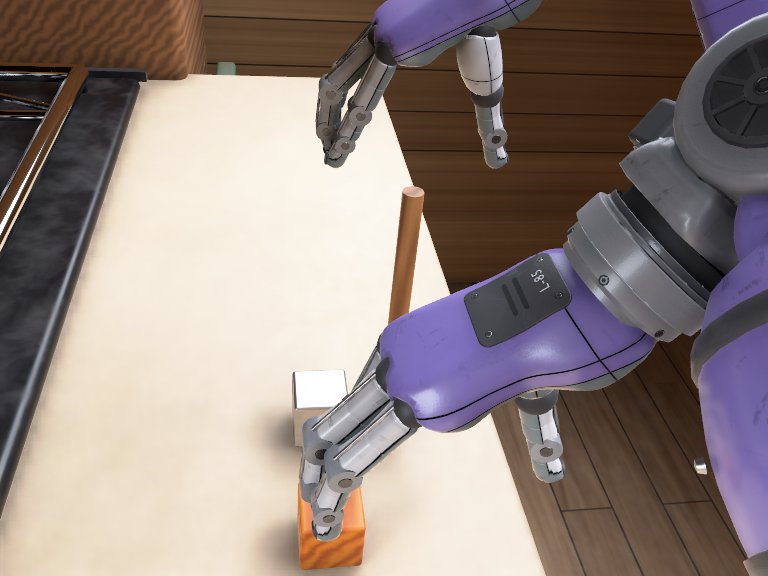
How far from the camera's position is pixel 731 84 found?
9.80 inches

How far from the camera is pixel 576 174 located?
2.240 m

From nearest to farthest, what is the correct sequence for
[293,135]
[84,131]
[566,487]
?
[84,131]
[293,135]
[566,487]

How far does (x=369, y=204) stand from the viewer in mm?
1005

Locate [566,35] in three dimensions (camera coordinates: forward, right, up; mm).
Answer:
(1968, 492, 680)

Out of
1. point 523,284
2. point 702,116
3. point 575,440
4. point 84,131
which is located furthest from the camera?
point 575,440

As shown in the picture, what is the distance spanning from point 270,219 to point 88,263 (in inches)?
9.06

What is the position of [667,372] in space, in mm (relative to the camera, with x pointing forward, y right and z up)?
(2156, 837, -249)

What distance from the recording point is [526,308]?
286 millimetres

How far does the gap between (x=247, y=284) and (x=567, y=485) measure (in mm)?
1230

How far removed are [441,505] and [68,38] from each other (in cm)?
103.6

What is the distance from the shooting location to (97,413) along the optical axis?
667 millimetres

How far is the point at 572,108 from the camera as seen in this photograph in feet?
6.898

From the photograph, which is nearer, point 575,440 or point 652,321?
point 652,321

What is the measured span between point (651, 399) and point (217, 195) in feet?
4.967

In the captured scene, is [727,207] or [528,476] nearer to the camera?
[727,207]

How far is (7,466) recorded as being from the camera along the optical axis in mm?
588

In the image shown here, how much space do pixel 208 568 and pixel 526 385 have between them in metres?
0.371

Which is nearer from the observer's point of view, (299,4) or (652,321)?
(652,321)

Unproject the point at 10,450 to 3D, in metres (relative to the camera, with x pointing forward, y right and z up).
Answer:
(0.599, -0.306, -0.133)

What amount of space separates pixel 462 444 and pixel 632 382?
1.580m

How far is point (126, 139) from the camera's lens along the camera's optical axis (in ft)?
3.611

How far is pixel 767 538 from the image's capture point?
0.652 feet
